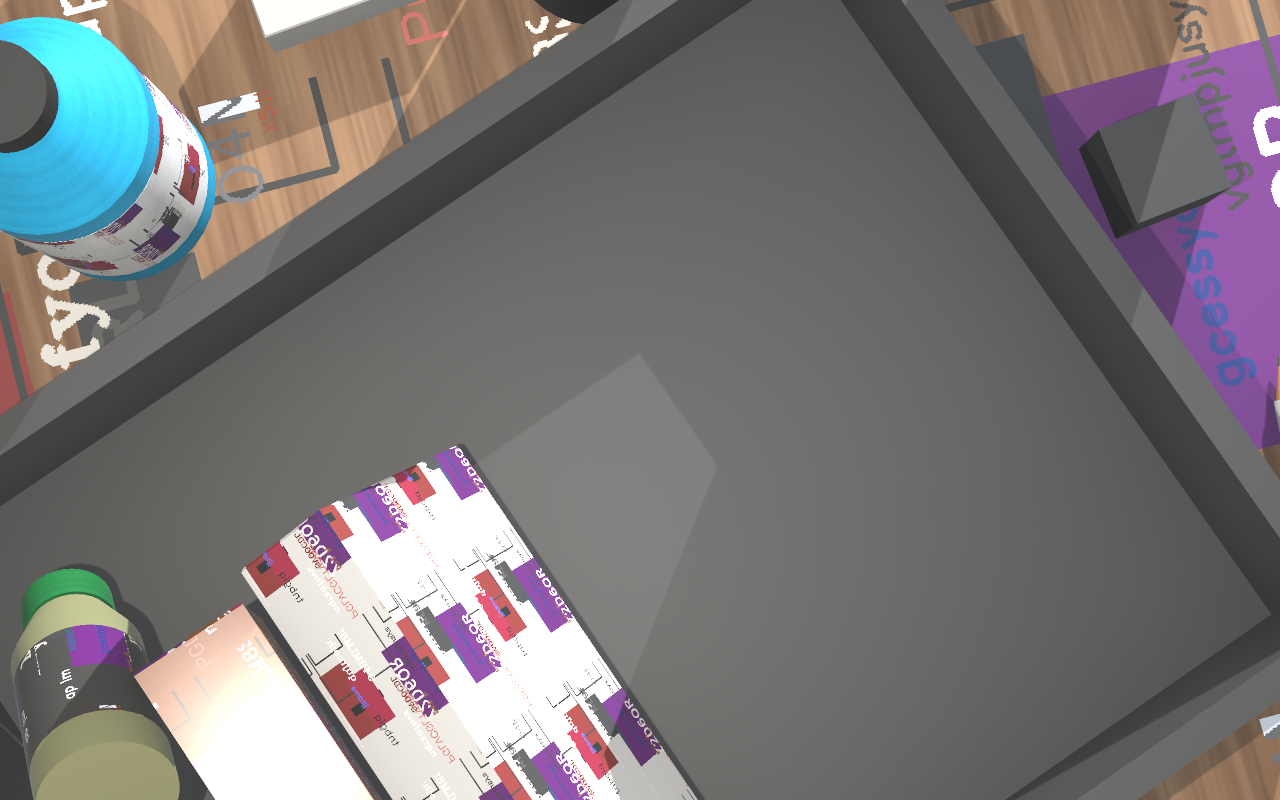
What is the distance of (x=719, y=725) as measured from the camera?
2.517 feet

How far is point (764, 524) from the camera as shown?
0.772 meters

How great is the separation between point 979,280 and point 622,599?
16.7 centimetres

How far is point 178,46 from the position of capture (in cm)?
78.9

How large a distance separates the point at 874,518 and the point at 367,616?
0.191 m

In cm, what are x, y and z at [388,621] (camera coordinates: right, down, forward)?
(-7.6, 6.7, 67.5)

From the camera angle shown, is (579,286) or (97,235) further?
(579,286)

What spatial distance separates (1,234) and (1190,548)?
1.409 feet

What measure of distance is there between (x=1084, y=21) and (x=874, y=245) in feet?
0.362

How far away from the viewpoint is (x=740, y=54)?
2.577 feet

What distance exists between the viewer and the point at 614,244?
2.559 feet

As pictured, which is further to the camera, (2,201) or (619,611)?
(619,611)

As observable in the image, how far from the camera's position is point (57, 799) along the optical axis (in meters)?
0.653

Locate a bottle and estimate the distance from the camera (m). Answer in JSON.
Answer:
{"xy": [86, 697], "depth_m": 0.665}

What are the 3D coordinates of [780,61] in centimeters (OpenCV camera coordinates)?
(4.9, -11.9, 78.5)

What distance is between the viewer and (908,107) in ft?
2.572

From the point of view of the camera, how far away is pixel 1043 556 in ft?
2.532

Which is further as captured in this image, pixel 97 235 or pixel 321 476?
pixel 321 476
